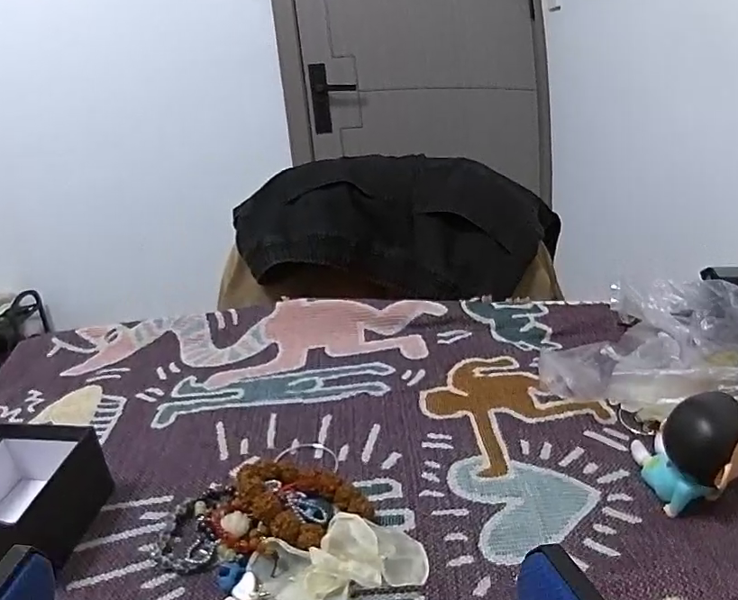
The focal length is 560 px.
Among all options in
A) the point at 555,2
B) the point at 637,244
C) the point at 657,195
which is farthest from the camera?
the point at 555,2

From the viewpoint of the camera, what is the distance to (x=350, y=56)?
1676 millimetres

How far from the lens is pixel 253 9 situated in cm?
160.2

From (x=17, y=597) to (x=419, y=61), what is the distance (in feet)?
6.060

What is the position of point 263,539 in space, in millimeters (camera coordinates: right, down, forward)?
(-62, 145, 311)

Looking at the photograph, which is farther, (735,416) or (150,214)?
(150,214)

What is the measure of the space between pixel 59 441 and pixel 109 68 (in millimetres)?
1652

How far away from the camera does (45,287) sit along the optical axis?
72.40 inches

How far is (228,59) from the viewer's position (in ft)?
5.418

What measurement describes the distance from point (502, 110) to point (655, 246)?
2.556 ft

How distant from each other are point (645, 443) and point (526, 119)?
1600 mm

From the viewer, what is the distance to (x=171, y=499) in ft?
1.220

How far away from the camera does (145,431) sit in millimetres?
462

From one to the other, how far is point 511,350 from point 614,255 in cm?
105.7

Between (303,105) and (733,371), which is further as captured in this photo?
(303,105)

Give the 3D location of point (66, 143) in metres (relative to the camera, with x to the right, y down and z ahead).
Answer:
(-1.015, -0.585, 1.675)

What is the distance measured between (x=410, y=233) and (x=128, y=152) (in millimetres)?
1306

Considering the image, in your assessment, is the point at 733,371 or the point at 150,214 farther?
the point at 150,214

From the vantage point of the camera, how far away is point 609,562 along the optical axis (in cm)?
29.4

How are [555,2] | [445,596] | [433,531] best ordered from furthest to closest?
[555,2], [433,531], [445,596]

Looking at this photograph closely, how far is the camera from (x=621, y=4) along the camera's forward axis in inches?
45.86

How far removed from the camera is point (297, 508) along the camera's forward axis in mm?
331

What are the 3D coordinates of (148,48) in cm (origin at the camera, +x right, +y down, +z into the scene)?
(-68.3, -86.4, 160.6)
